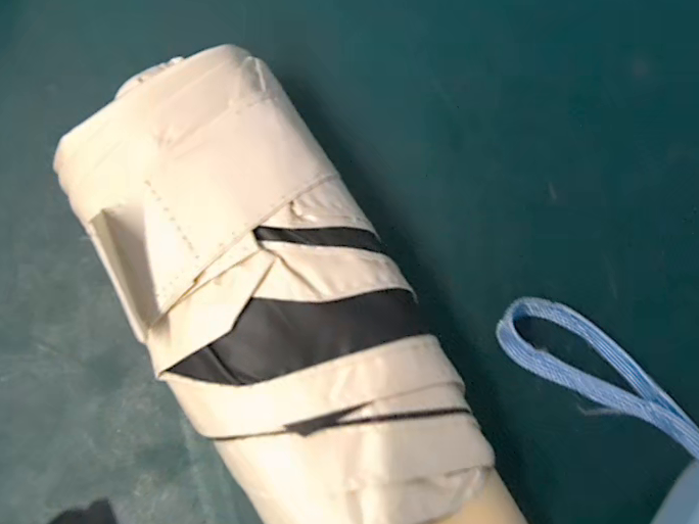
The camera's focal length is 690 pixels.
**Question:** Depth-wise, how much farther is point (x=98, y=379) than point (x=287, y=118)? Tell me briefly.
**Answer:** 0.033 meters behind.

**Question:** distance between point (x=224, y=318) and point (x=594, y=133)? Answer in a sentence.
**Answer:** I'd say 0.127 meters.

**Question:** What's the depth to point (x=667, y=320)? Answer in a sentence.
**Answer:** The depth is 0.207 meters.

